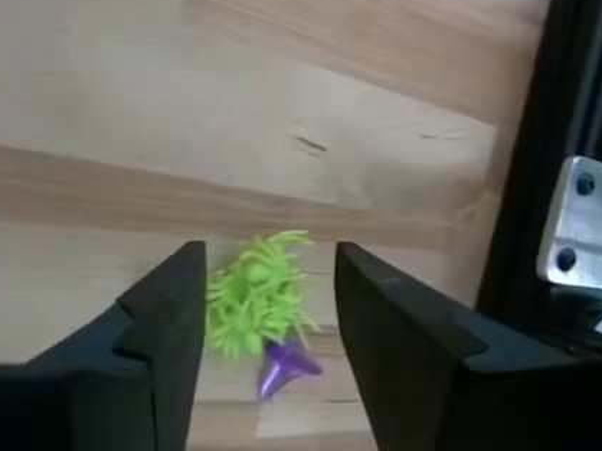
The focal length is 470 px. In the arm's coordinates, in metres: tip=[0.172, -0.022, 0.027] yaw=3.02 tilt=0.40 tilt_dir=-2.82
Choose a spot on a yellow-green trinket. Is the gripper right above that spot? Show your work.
Yellow-green trinket: at (261, 290)
Spot straight below the gripper: (223, 223)
Offset right in the picture ≈ 0.012 m
Offset up in the picture ≈ -0.024 m
Picture right, in the arm's axes = (cos(yaw), sin(yaw)) = (cos(3.02), sin(3.02)) = (-0.993, 0.121)
Picture up, in the arm's axes = (-sin(yaw), cos(yaw)) = (-0.121, -0.993)
Move = offset right × picture right + offset up × picture up = 0.012 × (-0.993, 0.121) + (-0.024) × (-0.121, -0.993) = (-0.009, 0.025) m
Goal = tip + move = (0.172, -0.022) + (-0.009, 0.025) = (0.163, 0.003) m
Length of the move = √((-0.009)² + 0.025²) = 0.027 m
Lined up (within 0.02 m)? 0.027 ≥ 0.02, so no
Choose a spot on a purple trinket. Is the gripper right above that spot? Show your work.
Purple trinket: at (285, 363)
Spot straight below the gripper: (223, 223)
Offset right in the picture ≈ 0.023 m
Offset up in the picture ≈ -0.053 m
Picture right, in the arm's axes = (cos(yaw), sin(yaw)) = (cos(3.02), sin(3.02)) = (-0.993, 0.121)
Picture up, in the arm's axes = (-sin(yaw), cos(yaw)) = (-0.121, -0.993)
Move = offset right × picture right + offset up × picture up = 0.023 × (-0.993, 0.121) + (-0.053) × (-0.121, -0.993) = (-0.016, 0.055) m
Goal = tip + move = (0.172, -0.022) + (-0.016, 0.055) = (0.156, 0.033) m
Length of the move = √((-0.016)² + 0.055²) = 0.057 m
Lined up (within 0.02 m)? 0.057 ≥ 0.02, so no
